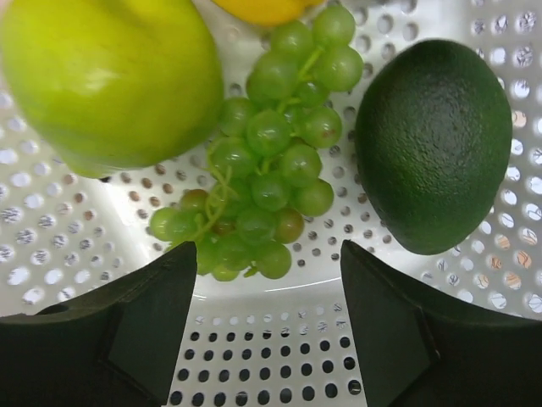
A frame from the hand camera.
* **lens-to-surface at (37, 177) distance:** 15.9 centimeters
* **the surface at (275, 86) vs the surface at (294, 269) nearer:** The surface at (275, 86)
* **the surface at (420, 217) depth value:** 13.1 centimeters
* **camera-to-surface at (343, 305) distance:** 20.4 centimeters
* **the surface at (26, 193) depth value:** 15.3 centimeters
